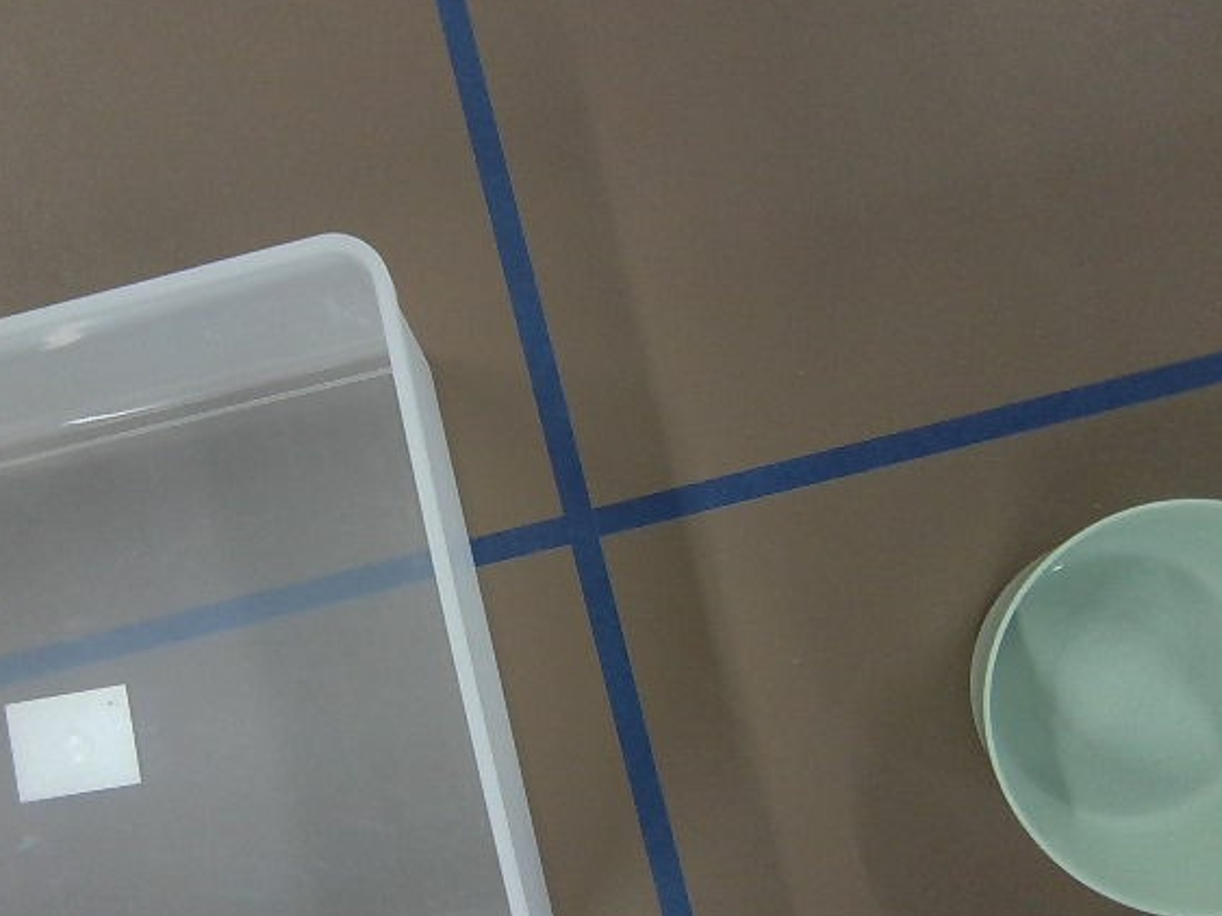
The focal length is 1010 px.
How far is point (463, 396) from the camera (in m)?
0.376
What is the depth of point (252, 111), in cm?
38.8
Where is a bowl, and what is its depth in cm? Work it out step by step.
Pixel: (1116, 730)
Opposite edges: (1098, 524), (1098, 893)
Span in the image = 893 - 524 = 369 px
Physical span: about 12.1 cm
Distance from the camera = focal length * physical span / span in the image = 1010 * 12.1 / 369 = 33.1 cm
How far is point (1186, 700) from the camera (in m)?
0.347
